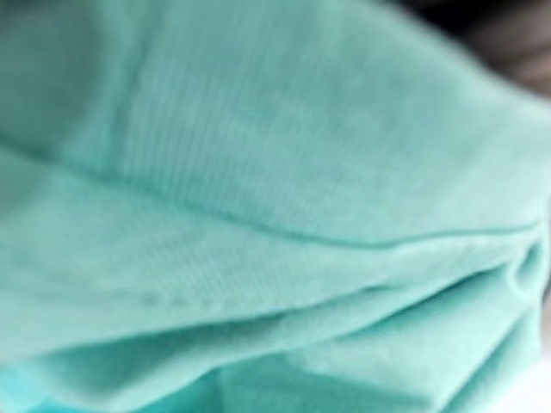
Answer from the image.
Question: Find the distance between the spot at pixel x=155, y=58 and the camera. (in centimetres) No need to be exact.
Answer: about 7 centimetres

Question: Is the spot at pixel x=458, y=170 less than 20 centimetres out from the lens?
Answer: yes

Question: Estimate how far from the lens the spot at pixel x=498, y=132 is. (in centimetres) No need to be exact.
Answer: about 8 centimetres

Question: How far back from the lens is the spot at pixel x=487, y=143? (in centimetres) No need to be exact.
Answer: about 9 centimetres

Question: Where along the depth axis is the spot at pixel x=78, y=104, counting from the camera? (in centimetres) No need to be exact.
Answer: about 7 centimetres

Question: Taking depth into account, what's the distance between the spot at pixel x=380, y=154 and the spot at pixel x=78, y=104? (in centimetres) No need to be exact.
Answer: about 8 centimetres

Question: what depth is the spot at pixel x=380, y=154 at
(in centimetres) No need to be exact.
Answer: about 8 centimetres

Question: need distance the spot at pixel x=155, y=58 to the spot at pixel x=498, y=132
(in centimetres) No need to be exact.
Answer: about 10 centimetres

